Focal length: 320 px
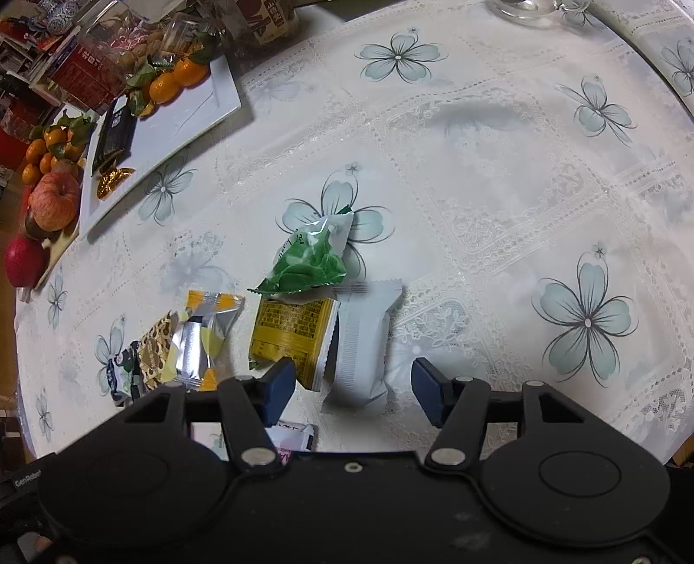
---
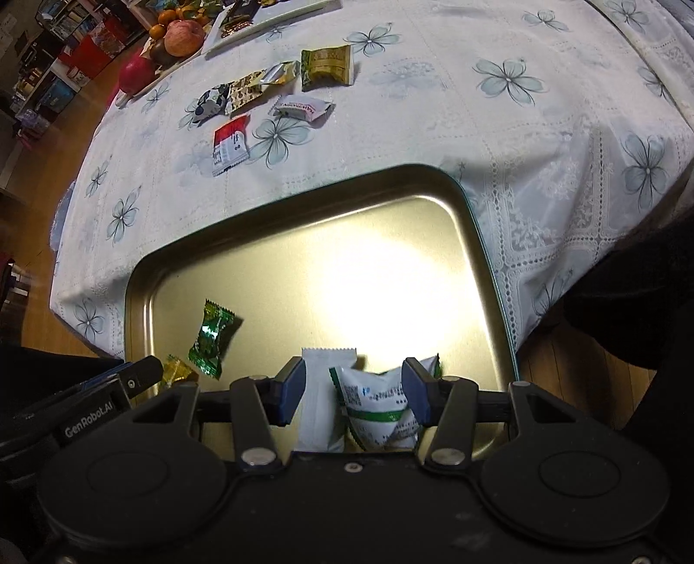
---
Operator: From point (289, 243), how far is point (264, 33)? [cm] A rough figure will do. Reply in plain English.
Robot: I'd say 41 cm.
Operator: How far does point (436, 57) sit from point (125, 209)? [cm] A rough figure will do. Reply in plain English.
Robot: It comes to 43 cm.
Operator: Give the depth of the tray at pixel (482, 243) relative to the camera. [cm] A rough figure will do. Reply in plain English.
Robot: Around 18 cm.
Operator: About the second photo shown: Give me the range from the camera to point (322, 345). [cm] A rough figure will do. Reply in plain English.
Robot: The camera is 23 cm from point (322, 345).
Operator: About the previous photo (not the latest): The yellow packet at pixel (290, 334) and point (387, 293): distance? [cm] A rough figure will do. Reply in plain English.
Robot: Just about 6 cm.
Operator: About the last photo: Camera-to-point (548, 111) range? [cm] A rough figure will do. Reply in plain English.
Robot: Roughly 23 cm from the viewpoint.
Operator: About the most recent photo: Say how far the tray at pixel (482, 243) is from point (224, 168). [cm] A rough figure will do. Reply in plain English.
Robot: 27 cm or so.
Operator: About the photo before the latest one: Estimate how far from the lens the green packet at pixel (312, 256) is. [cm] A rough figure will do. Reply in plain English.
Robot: 18 cm, roughly.
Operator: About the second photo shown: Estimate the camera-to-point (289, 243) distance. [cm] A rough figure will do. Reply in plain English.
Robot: 25 cm or so.
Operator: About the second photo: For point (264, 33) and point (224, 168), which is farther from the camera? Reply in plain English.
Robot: That would be point (264, 33).
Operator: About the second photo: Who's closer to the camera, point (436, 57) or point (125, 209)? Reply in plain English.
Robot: Point (436, 57) is the nearer one.
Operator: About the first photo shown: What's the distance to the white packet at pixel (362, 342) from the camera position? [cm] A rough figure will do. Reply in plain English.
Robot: About 18 cm from the camera.
